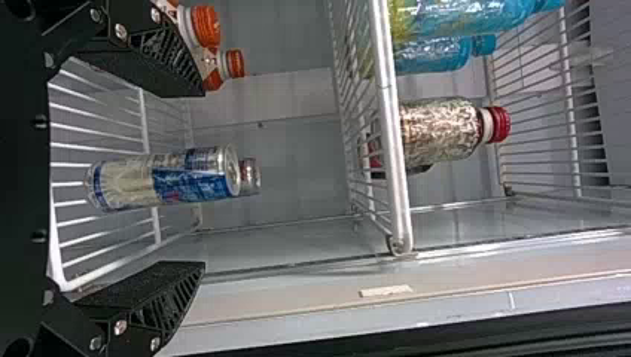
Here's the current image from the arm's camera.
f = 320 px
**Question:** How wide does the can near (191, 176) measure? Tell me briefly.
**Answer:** From the image, the width of the can near (191, 176) is estimated at 48mm.

